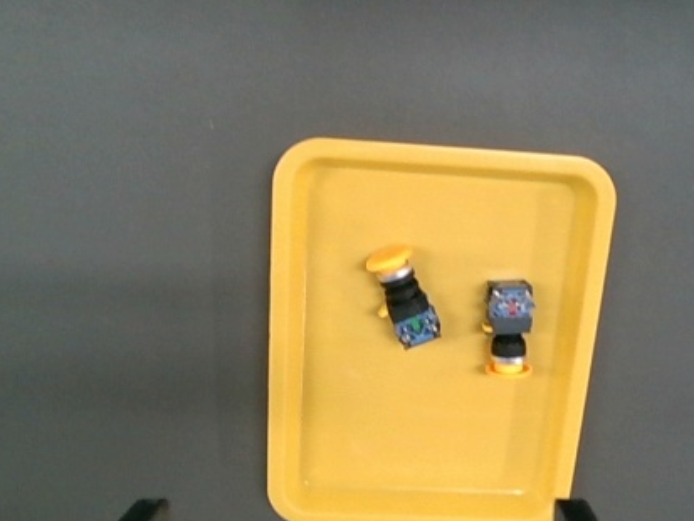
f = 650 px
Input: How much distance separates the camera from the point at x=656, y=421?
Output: Around 22.3 inches.
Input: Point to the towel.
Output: I can't see the towel here.
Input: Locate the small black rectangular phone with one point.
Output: I can't see the small black rectangular phone here.
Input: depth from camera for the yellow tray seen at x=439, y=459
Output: Roughly 22.8 inches.
